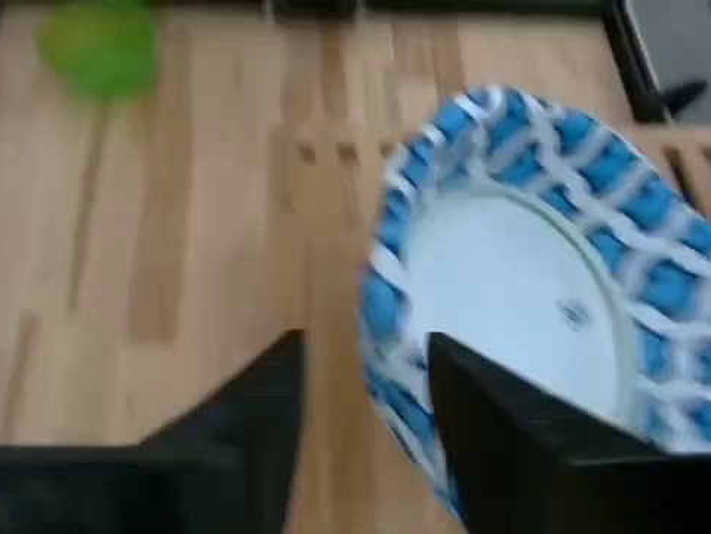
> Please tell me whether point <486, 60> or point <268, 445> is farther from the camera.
point <486, 60>
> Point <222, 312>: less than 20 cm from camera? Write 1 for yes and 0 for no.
0
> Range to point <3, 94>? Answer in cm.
48.2 cm
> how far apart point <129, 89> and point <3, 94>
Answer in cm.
13.1 cm
